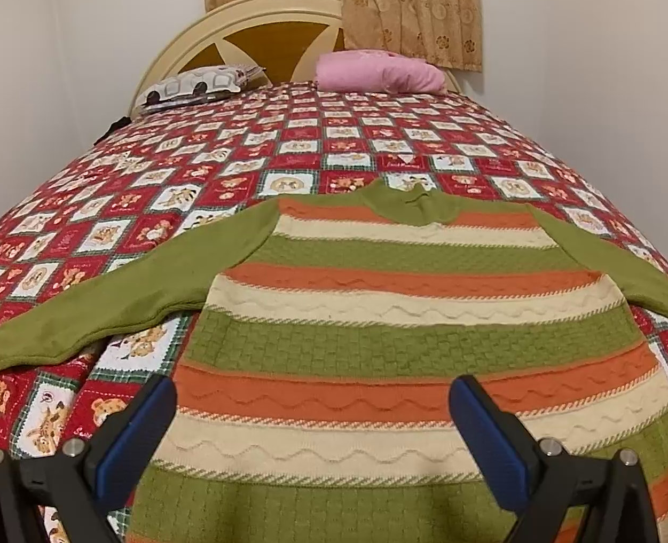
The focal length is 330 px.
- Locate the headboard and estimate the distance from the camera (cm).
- (261, 22), 133.8 centimetres
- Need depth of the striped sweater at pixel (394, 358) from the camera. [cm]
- 22.3 centimetres
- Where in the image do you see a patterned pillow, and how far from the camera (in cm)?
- (197, 86), 123.5 centimetres
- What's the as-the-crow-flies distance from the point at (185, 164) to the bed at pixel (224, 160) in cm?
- 8.5 centimetres
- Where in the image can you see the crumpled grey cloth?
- I can't see the crumpled grey cloth here.
